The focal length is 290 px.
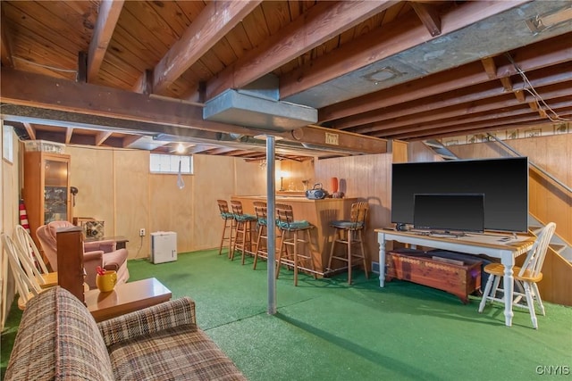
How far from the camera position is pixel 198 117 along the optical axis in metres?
2.60

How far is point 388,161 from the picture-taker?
445 centimetres

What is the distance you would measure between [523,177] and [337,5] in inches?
122

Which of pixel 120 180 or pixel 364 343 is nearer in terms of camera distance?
pixel 364 343

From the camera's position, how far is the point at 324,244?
174 inches

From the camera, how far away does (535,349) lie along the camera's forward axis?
242 centimetres

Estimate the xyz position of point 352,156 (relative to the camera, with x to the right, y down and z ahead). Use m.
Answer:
(1.10, -0.56, 4.86)

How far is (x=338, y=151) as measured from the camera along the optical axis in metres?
4.27

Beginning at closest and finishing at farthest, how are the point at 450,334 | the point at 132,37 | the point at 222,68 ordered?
the point at 132,37, the point at 222,68, the point at 450,334

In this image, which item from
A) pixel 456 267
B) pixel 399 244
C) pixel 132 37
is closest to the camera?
pixel 132 37

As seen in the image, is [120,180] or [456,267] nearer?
[456,267]

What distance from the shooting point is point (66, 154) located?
14.1ft

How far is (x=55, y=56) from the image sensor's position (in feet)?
6.39

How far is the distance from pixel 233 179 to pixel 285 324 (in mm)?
4282

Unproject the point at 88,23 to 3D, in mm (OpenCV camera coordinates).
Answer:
(-1043, -880, 1545)

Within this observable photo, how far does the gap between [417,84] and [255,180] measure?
16.6 feet

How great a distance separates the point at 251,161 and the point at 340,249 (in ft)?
10.7

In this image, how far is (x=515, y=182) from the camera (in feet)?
10.8

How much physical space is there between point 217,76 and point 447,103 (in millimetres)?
2098

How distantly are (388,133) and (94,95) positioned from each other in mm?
3616

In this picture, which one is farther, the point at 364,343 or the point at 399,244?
the point at 399,244

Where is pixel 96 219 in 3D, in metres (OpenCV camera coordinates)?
(-3.26, 0.51, 5.04)

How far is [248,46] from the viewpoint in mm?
1873
